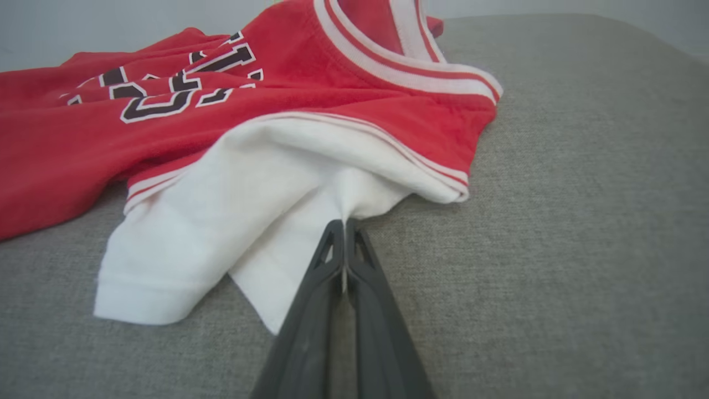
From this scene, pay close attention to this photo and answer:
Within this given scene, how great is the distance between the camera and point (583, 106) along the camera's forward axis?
6.35 inches

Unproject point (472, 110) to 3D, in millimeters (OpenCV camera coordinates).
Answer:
(64, -47, 145)

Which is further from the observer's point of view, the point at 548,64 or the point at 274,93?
the point at 548,64

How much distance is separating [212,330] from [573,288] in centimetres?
13.5

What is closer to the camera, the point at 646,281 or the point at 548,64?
the point at 646,281

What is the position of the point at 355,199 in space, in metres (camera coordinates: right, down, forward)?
(0.001, 0.000, 0.107)

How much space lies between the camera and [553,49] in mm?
218

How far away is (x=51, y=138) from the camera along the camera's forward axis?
14.1 cm

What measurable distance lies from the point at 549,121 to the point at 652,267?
89 mm

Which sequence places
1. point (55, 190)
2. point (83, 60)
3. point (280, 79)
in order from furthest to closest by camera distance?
point (83, 60), point (280, 79), point (55, 190)

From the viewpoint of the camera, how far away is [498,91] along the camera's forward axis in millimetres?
152

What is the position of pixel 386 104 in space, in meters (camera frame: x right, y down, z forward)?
(0.016, -0.046, 0.132)

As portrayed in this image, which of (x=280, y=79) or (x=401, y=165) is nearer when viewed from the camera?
(x=401, y=165)

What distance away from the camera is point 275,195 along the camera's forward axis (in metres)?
0.11

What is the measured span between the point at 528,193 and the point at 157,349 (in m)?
0.17

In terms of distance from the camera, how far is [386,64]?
0.512ft

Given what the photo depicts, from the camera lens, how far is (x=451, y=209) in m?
0.12

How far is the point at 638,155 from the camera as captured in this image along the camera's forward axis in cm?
13.4

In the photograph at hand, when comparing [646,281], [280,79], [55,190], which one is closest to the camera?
[646,281]

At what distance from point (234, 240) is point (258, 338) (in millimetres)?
37

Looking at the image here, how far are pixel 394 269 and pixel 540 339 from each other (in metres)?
0.06

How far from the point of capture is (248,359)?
0.09 metres

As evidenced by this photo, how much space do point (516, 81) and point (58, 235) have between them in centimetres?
28.0
